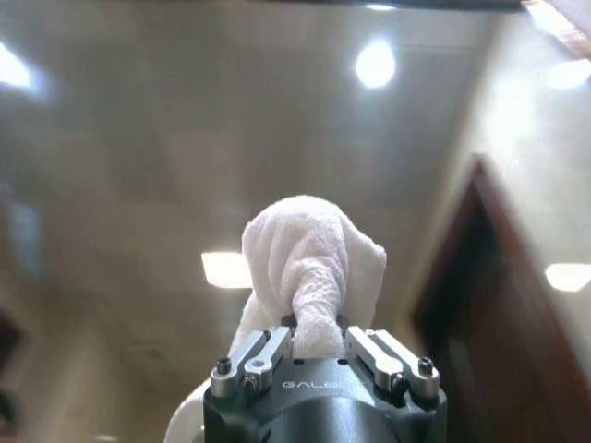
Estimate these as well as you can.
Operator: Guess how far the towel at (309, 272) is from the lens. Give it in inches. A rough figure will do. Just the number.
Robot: 8
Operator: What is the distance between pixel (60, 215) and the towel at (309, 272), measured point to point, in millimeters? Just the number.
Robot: 1563
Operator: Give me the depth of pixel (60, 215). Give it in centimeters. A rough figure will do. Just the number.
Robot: 133
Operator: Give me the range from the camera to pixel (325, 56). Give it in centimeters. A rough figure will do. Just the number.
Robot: 96
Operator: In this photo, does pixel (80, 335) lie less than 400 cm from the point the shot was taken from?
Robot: yes
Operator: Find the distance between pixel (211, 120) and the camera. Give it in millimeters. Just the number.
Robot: 1079
